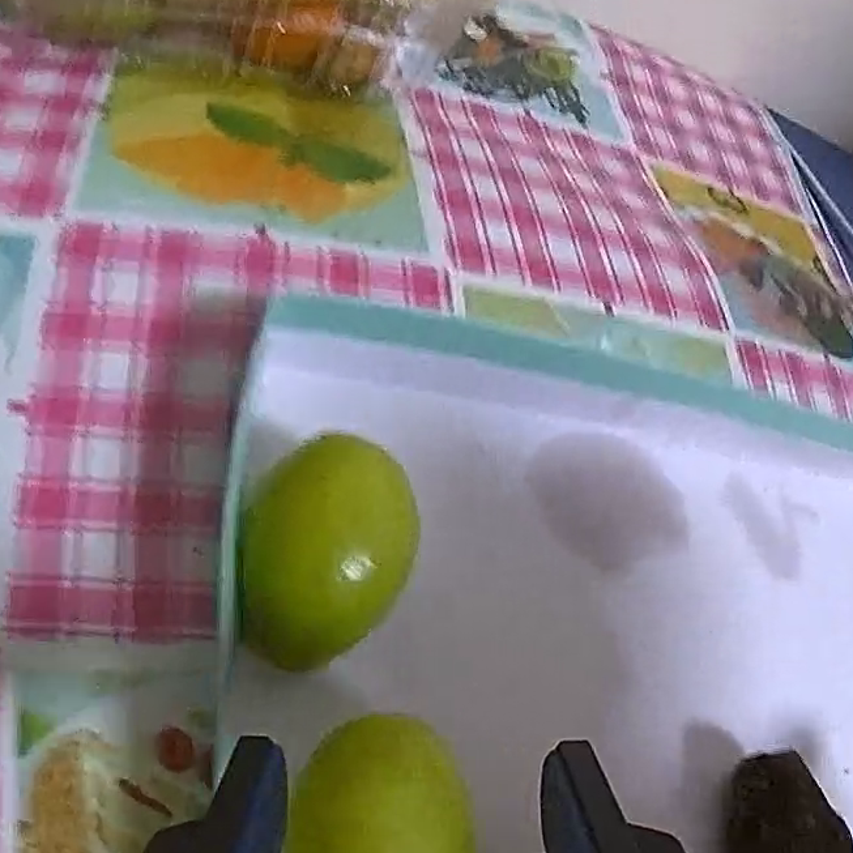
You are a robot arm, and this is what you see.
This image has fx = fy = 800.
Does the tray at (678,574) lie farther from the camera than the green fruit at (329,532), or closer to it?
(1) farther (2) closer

1

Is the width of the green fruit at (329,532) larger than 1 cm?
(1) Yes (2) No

1

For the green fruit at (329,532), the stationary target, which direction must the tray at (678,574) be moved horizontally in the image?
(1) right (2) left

2

